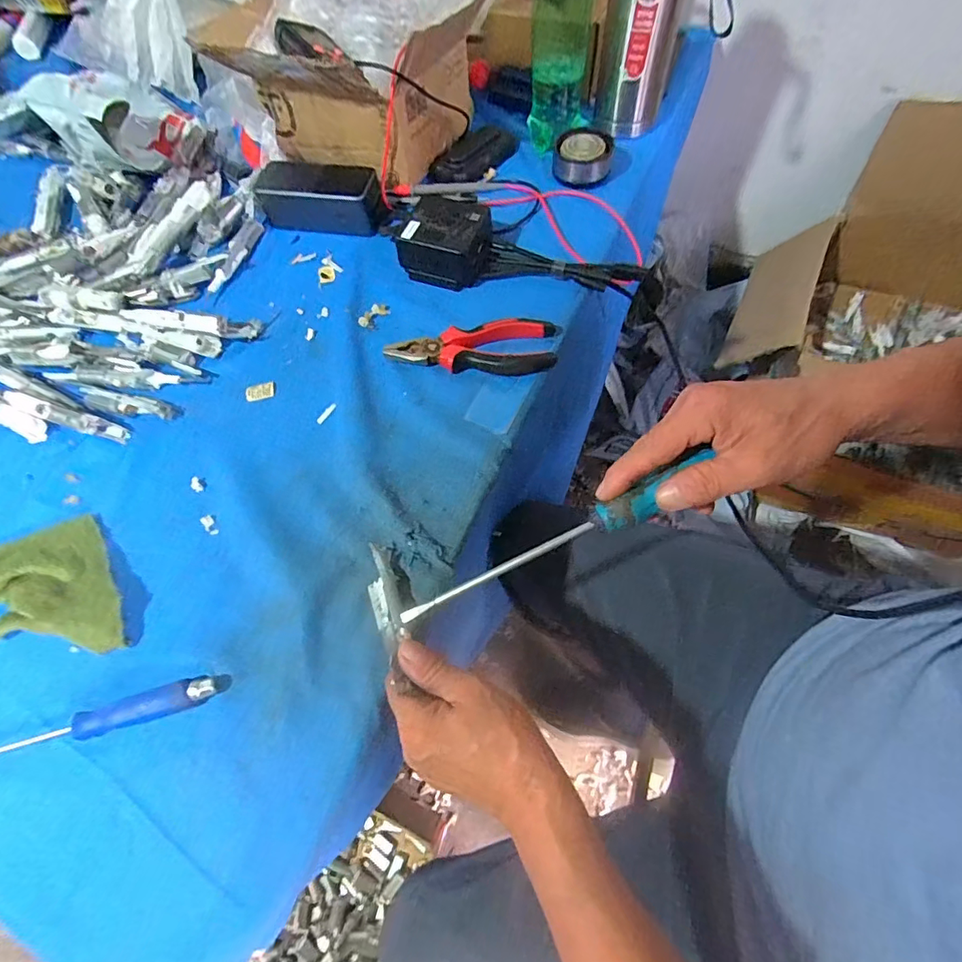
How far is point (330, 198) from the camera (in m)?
0.530
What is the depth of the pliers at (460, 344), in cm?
45.8
